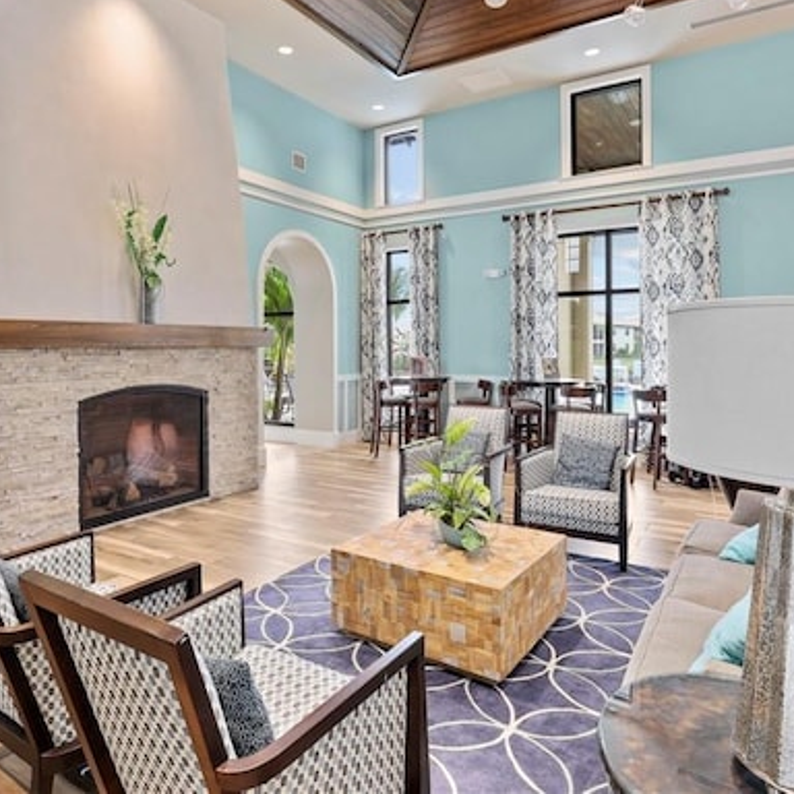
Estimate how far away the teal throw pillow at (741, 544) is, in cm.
274.5
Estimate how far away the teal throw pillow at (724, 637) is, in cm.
173.9
